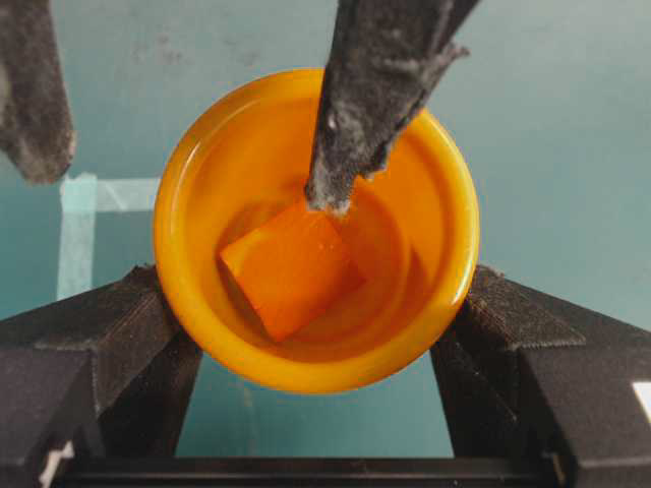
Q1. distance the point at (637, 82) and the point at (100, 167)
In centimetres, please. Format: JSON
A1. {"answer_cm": 20.8}

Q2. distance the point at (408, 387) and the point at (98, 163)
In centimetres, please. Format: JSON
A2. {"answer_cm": 13.9}

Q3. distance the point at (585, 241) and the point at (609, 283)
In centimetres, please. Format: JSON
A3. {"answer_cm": 1.7}

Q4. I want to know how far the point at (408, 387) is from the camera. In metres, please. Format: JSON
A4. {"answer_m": 0.225}

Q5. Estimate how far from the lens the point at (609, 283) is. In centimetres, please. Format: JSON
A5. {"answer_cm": 23.3}

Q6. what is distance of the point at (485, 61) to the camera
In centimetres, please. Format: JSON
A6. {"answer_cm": 25.1}

